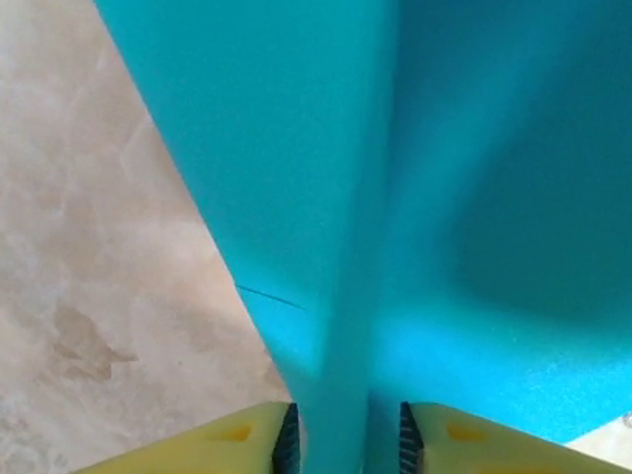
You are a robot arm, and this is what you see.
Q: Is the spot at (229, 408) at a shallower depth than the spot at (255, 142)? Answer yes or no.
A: no
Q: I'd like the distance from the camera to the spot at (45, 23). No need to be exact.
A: 4 inches
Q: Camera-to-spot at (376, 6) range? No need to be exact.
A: 3 inches
